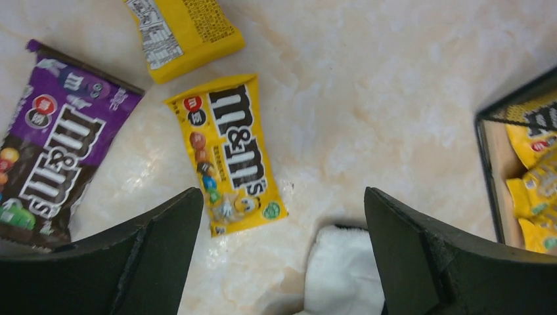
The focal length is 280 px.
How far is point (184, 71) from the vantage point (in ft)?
0.634

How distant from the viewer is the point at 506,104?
0.866 feet

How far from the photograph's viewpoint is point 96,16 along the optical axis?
0.176 meters

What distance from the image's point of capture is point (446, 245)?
7.6cm

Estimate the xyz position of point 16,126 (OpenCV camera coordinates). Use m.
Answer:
(-0.157, -0.018, 0.166)

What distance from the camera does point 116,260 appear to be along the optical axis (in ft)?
0.238

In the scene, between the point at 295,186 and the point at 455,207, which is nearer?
the point at 295,186

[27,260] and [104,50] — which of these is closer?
[27,260]

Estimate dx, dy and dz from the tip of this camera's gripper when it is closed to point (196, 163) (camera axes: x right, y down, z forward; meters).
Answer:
(-0.062, -0.015, 0.052)

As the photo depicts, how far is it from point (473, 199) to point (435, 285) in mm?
278

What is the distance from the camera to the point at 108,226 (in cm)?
21.3

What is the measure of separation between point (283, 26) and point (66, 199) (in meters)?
0.189

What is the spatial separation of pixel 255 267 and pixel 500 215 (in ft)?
0.906

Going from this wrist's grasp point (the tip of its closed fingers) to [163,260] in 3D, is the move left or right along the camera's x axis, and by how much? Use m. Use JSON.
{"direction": "left", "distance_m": 0.043}

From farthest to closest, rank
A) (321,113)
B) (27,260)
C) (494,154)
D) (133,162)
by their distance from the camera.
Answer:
1. (494,154)
2. (321,113)
3. (133,162)
4. (27,260)

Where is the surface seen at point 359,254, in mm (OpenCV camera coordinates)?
(70, 88, 259)

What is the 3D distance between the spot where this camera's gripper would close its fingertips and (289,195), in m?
0.098

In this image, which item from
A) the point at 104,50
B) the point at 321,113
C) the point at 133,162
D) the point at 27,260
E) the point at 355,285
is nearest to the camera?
the point at 27,260

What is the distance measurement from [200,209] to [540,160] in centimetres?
31.8

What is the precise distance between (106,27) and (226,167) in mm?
118

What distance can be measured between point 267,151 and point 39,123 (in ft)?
0.485

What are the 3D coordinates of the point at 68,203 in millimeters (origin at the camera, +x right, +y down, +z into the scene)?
(-142, 31, 186)

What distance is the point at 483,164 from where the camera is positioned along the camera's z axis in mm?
295

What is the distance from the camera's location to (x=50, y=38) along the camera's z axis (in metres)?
0.172

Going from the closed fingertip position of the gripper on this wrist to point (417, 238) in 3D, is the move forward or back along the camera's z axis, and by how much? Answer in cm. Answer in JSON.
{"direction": "back", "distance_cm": 5.8}

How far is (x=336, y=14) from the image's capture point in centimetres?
21.3

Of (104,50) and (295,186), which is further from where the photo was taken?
(295,186)
